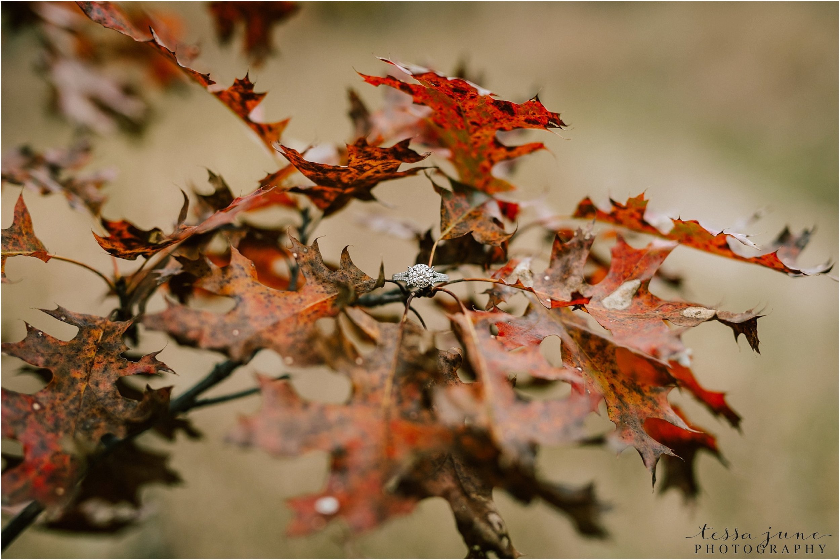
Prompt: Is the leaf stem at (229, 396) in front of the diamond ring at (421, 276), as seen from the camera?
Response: No

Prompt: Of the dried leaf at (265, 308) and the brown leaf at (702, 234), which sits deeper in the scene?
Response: The brown leaf

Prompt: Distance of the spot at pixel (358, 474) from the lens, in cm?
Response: ~12.1cm

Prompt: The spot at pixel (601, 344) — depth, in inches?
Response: ~6.6in

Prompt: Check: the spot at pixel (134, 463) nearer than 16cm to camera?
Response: No

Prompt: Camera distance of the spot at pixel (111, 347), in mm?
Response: ~163mm

